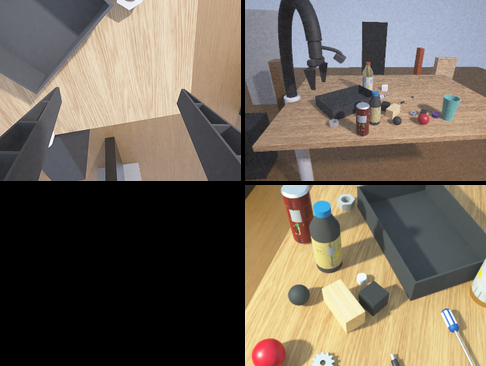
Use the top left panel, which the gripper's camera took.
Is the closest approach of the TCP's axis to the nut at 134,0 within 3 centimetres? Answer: No.
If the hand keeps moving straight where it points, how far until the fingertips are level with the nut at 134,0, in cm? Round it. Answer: Approximately 16 centimetres.
